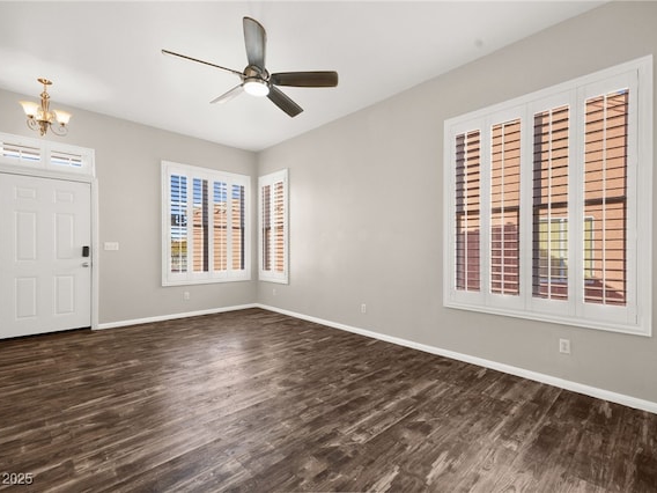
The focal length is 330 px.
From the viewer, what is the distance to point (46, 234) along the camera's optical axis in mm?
4628

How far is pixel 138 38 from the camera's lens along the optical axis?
319 centimetres

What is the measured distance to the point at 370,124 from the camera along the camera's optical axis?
4527 millimetres

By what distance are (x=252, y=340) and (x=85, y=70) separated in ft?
12.2

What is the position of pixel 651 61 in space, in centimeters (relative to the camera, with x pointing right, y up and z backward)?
(243, 139, -237)

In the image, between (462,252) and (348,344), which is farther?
(348,344)

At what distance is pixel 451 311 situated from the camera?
3.60 metres

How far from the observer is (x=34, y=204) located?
454cm

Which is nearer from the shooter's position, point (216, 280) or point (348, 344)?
point (348, 344)

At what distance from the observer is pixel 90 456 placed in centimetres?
194

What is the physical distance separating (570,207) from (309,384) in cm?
276

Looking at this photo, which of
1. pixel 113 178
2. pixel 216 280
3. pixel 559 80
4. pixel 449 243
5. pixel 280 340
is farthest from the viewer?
pixel 216 280

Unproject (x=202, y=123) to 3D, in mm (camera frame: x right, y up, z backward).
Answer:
(-2006, 1978, -5290)

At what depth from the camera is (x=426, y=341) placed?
3.84 m

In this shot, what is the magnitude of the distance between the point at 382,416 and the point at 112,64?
4423mm

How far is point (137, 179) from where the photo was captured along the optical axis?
5358mm

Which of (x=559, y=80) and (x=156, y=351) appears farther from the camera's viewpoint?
(x=156, y=351)

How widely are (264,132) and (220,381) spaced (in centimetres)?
415

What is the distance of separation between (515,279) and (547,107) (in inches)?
63.2

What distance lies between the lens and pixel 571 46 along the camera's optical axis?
2.78 metres

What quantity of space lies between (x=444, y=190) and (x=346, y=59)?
177cm

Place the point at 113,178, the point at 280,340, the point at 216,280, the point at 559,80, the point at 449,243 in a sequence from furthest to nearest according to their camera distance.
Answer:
the point at 216,280
the point at 113,178
the point at 280,340
the point at 449,243
the point at 559,80

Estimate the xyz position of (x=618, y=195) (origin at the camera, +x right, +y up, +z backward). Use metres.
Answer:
(2.30, 0.41, -2.51)
